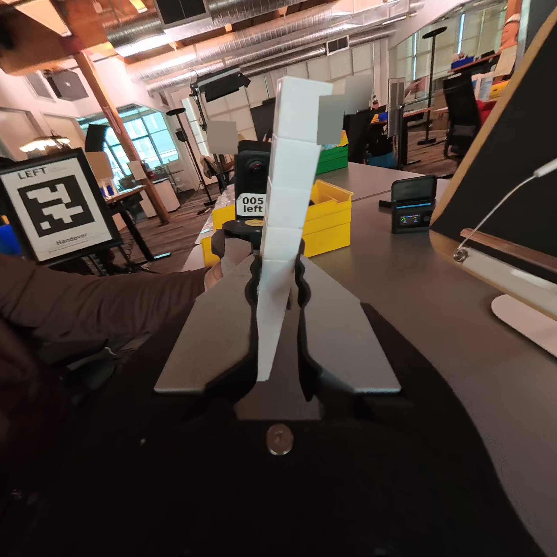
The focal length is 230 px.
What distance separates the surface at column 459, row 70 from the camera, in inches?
I'd say 159.7 in.

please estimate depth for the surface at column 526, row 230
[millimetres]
I'd estimate 177 mm.

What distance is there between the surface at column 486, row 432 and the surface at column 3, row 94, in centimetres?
I get 647.2 cm.

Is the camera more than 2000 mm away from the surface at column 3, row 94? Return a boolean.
True

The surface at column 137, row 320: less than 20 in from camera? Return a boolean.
True

